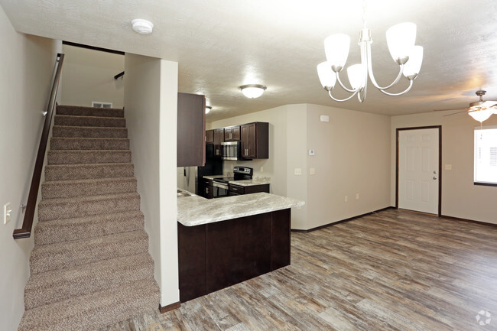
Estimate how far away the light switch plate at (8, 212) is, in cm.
172.6
